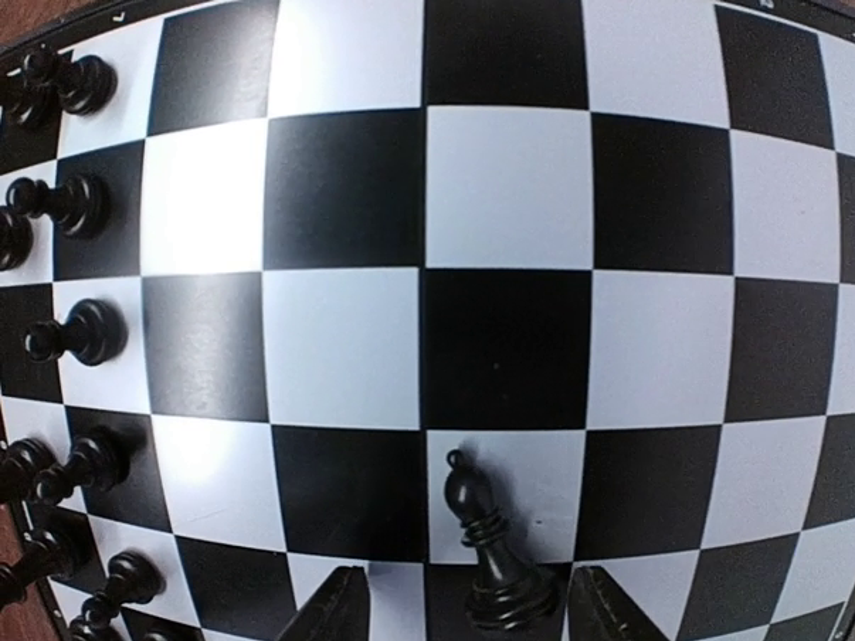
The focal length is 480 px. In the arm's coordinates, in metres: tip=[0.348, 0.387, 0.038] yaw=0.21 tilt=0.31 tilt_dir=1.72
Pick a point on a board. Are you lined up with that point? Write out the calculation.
Board: at (512, 183)
Where the gripper would land: (468, 594)
Offset right in the picture ≈ 0.010 m
Offset up in the picture ≈ 0.083 m
Picture right, in the arm's axes = (cos(yaw), sin(yaw)) = (cos(0.21), sin(0.21)) = (0.978, 0.208)
Picture up, in the arm's axes = (-sin(yaw), cos(yaw)) = (-0.208, 0.978)
Move = offset right × picture right + offset up × picture up = 0.010 × (0.978, 0.208) + 0.083 × (-0.208, 0.978) = (-0.007, 0.083) m
New position = tip + move = (0.348, 0.387) + (-0.007, 0.083) = (0.341, 0.470) m
Distance to move = √((-0.007)² + 0.083²) = 0.083 m
Lined up (within 0.02 m)? 0.083 ≥ 0.02, so no
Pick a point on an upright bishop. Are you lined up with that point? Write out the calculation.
Upright bishop: at (491, 548)
Where the gripper would land: (468, 594)
Offset right in the picture ≈ 0.005 m
Offset up in the picture ≈ 0.012 m
Picture right, in the arm's axes = (cos(yaw), sin(yaw)) = (cos(0.21), sin(0.21)) = (0.978, 0.208)
Picture up, in the arm's axes = (-sin(yaw), cos(yaw)) = (-0.208, 0.978)
Move = offset right × picture right + offset up × picture up = 0.005 × (0.978, 0.208) + 0.012 × (-0.208, 0.978) = (0.002, 0.013) m
New position = tip + move = (0.348, 0.387) + (0.002, 0.013) = (0.350, 0.400) m
Distance to move = √(0.002² + 0.013²) = 0.013 m
Lined up (within 0.02 m)? 0.013 < 0.02, so yes
